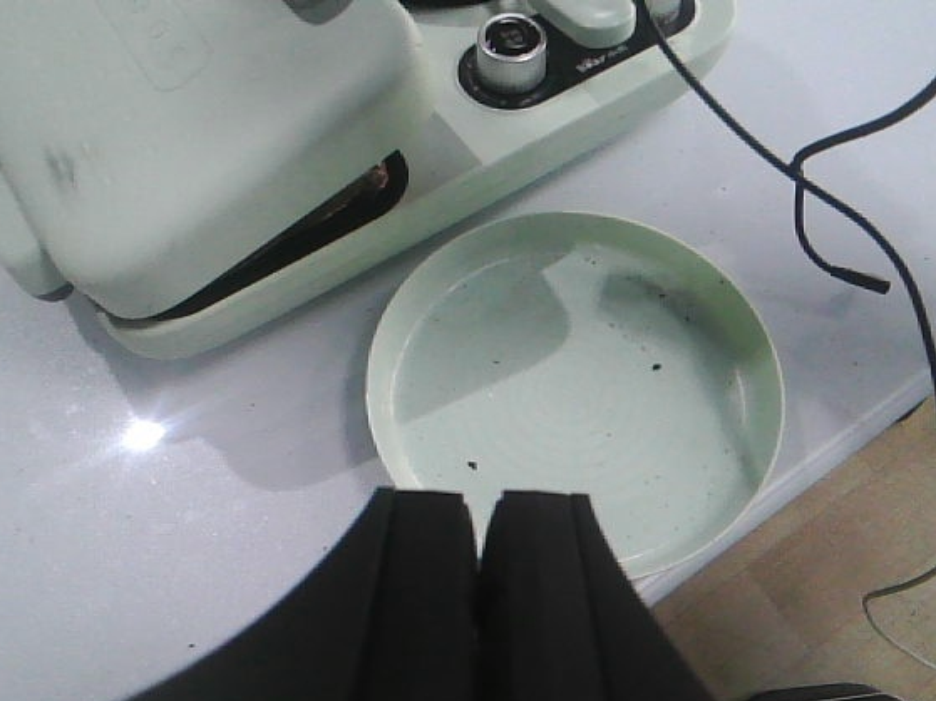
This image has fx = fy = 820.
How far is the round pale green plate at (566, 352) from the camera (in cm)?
36.2
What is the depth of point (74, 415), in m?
0.381
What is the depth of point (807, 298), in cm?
40.9
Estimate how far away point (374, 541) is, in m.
0.098
